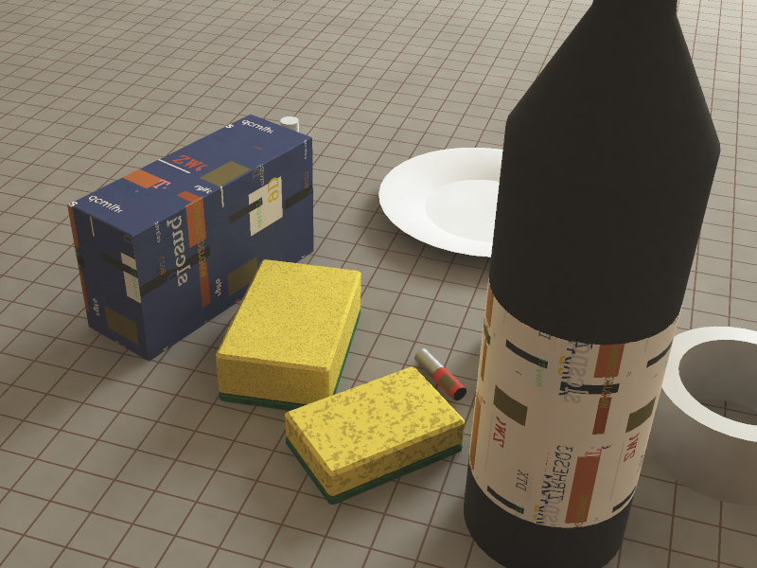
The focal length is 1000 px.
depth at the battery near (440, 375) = 63.0 cm
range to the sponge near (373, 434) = 56.2 cm
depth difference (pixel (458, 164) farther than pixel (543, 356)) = 41.9 cm
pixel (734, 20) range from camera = 119.2 cm
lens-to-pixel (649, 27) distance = 37.3 cm
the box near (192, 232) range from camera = 63.4 cm
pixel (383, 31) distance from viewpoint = 113.1 cm
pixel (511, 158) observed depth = 41.0 cm
